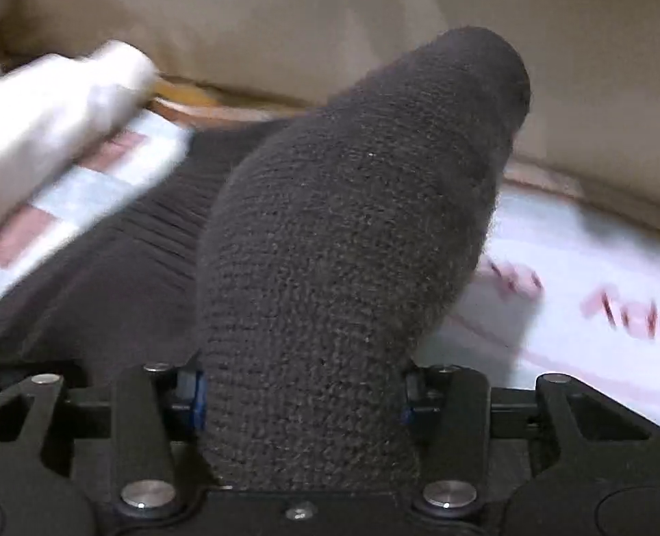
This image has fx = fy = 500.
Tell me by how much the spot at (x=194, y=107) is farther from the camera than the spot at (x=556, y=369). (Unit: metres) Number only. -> 0.244
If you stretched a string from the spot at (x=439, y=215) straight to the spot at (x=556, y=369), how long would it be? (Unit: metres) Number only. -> 0.183
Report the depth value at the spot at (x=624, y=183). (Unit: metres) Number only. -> 0.336
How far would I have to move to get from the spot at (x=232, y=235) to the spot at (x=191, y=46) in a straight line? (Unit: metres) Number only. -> 0.472
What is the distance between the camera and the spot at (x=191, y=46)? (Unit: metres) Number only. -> 0.504
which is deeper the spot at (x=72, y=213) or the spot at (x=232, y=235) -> spot at (x=72, y=213)
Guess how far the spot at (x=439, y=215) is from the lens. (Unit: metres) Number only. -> 0.121
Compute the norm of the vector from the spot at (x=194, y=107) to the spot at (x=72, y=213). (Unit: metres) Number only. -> 0.177
